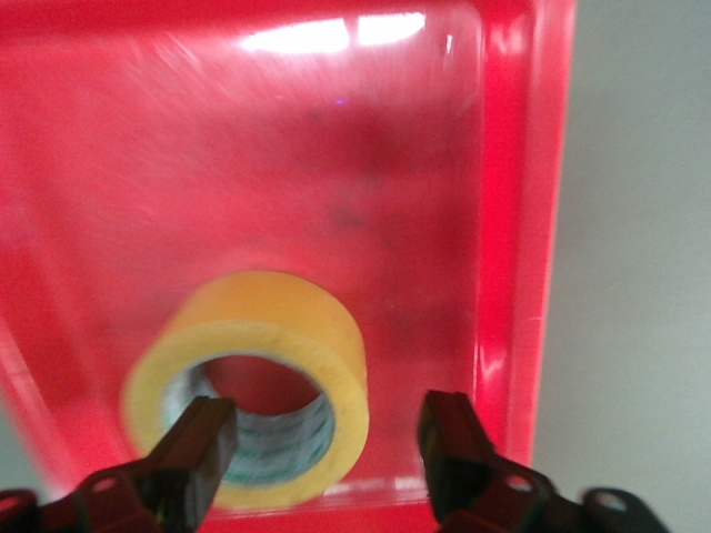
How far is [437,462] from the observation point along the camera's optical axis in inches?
4.50

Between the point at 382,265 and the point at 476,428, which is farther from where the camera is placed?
the point at 382,265

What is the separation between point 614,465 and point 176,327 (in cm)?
28.4

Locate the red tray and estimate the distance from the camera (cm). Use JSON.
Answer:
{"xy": [332, 167], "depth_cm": 19.5}

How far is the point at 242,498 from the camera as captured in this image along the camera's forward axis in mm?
215

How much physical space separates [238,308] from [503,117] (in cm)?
13.9

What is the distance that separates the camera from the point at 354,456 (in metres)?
0.205

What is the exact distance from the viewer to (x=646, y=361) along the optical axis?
24.6cm

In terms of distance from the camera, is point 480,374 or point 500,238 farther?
point 480,374

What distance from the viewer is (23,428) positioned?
0.218 metres

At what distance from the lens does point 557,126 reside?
16.5 cm

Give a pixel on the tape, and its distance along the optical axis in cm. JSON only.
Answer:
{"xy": [323, 332], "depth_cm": 19.0}

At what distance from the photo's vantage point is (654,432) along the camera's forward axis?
268mm

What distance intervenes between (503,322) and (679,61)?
5.37 inches

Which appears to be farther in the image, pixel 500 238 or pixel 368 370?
pixel 368 370

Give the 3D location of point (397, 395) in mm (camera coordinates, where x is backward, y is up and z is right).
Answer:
(-249, -74, 23)

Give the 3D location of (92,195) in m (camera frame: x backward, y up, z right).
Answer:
(-0.197, 0.033, -0.123)

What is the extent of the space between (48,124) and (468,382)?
243 millimetres

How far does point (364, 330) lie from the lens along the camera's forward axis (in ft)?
0.758
